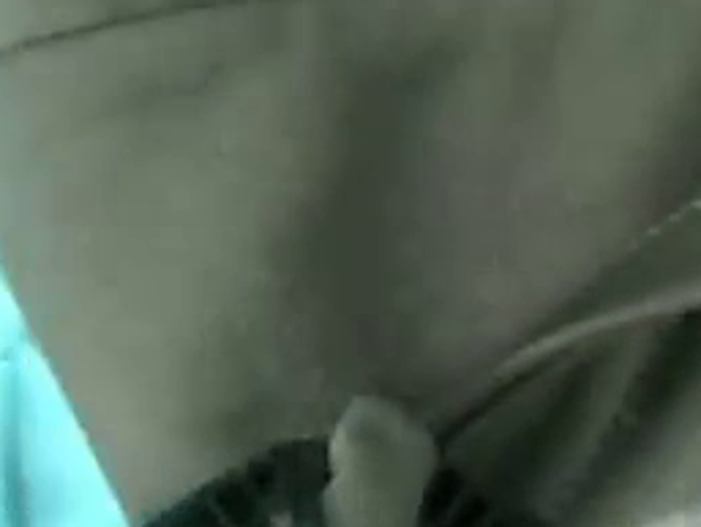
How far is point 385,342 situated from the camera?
14.5 centimetres

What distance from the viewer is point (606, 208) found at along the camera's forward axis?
148 millimetres

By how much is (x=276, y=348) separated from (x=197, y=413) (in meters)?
0.012

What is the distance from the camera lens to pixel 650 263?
0.148 metres

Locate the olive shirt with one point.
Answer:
(587, 107)

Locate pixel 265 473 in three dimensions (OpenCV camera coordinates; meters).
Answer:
(-0.009, 0.021, 0.125)

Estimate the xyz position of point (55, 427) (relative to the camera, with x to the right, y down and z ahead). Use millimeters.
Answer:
(-41, 23, 174)

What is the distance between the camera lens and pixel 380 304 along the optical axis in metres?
0.144

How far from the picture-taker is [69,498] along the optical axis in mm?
175

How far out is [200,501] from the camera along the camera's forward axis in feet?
0.392

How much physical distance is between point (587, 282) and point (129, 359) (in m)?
0.055

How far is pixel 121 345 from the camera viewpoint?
138 mm

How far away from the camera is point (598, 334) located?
15.0cm
